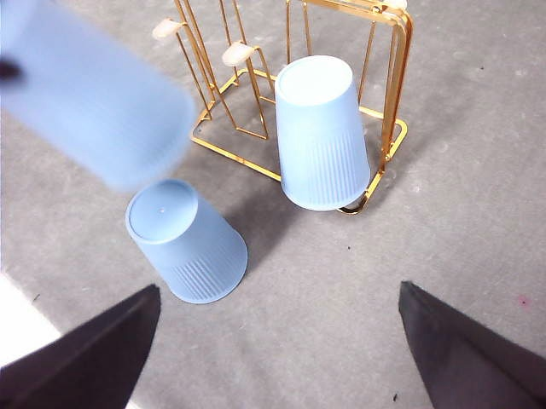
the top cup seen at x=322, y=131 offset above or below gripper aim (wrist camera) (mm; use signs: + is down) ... -20
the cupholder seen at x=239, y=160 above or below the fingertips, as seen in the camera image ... above
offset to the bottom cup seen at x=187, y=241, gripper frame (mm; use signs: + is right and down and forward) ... [-69, 57, 151]
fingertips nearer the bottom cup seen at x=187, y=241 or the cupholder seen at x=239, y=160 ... bottom cup
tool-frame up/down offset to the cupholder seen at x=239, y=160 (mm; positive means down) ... 40
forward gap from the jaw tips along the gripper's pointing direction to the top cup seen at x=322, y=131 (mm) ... 173
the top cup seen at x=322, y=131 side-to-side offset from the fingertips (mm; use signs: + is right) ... 31
